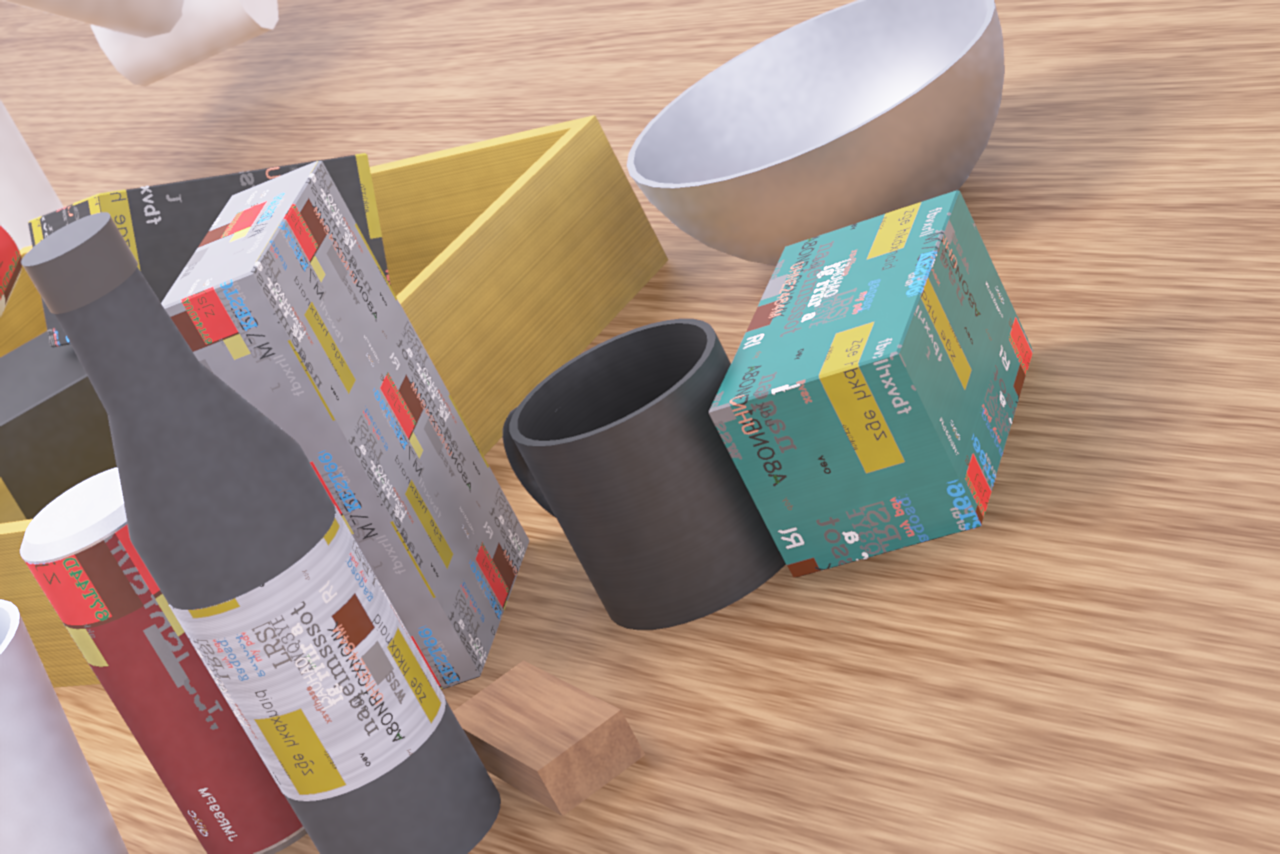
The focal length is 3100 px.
Measured point to point, the bottle at (x=265, y=574) and the box at (x=875, y=387) are 20.9 centimetres apart.
From the camera's viewpoint, the farther of the bottle at (x=265, y=574) and point (x=512, y=581) is point (x=512, y=581).
The distance between the lens and the mug at (x=644, y=475) is 103.5 centimetres.
